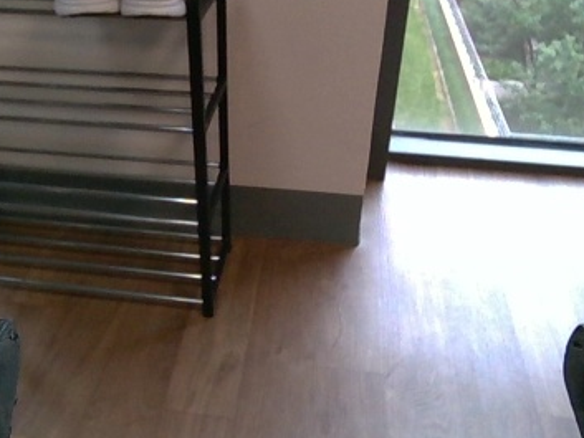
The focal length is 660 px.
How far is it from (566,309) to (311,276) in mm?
434

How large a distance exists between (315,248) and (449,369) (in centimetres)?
33.8

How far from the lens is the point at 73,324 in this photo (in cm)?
105.5

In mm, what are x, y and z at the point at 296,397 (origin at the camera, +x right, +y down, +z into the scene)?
(6, 258, 966)

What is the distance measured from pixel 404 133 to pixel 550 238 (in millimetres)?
381

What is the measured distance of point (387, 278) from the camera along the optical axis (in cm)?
119.8

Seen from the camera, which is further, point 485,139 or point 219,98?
point 485,139

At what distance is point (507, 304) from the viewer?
1.16 metres

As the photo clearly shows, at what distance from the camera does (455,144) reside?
4.923 feet

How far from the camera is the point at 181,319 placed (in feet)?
3.54

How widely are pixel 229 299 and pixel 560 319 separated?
21.73 inches

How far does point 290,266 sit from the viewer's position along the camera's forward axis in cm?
120.3

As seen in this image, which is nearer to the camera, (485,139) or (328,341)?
(328,341)

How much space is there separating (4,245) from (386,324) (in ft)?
2.29

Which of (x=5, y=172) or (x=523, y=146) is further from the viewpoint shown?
(x=523, y=146)

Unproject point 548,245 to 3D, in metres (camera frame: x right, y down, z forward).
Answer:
(0.488, 0.050, 1.304)

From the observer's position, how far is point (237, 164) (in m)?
1.11

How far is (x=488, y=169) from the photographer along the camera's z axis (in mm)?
1496

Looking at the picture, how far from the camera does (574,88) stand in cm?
139.1

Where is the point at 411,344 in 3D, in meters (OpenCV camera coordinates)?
(0.186, 0.199, 1.069)

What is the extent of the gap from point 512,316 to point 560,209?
0.36m
